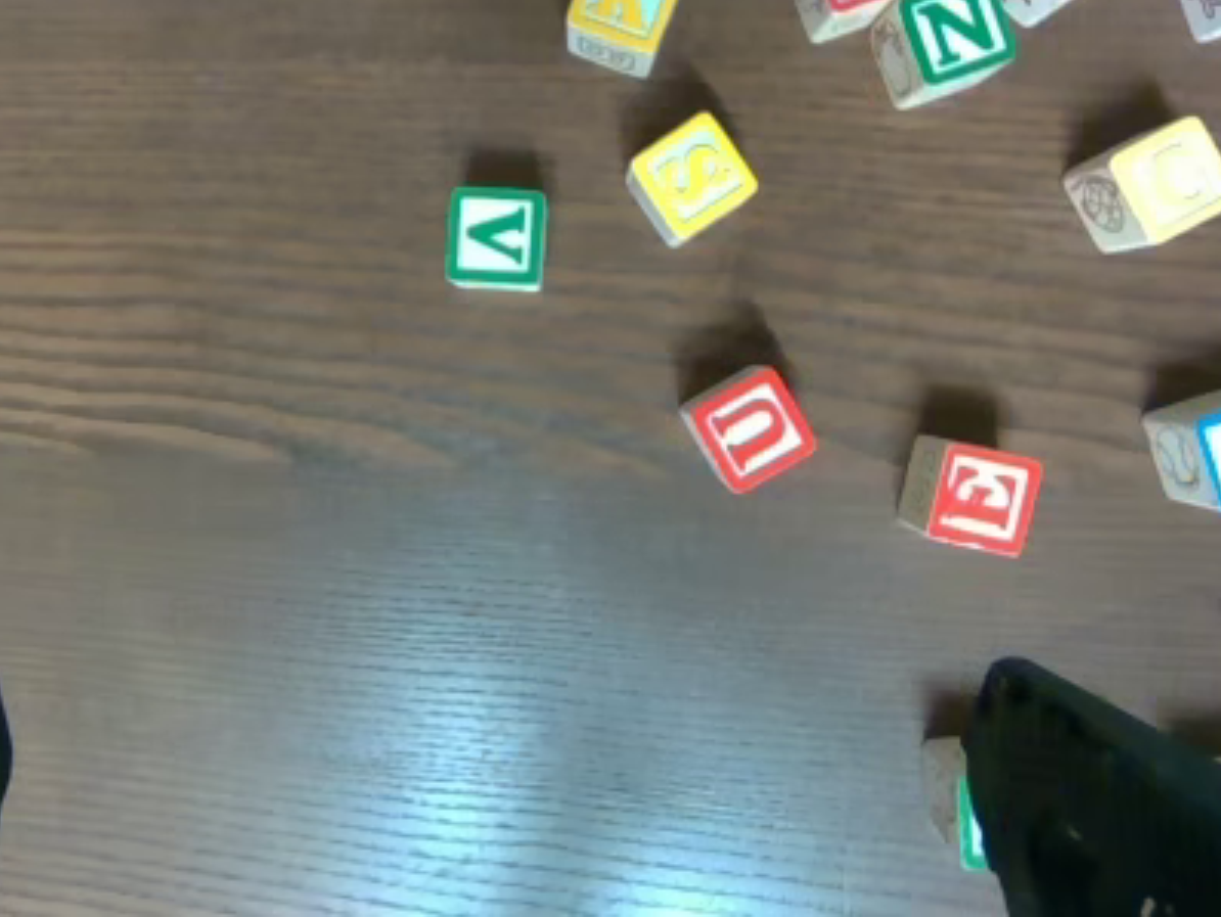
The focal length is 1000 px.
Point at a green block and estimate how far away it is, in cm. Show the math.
Location: (501, 216)
Endpoints: (494, 286), (501, 188)
Apparent span = √((501 − 494)² + (286 − 188)²) = 98 px
Actual span ≈ 3.1 cm
Distance = focal length × actual span / apparent span = 1000 × 3.1 / 98 = 31.6 cm
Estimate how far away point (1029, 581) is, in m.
0.33
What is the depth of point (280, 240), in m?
0.36
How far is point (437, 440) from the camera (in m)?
0.35
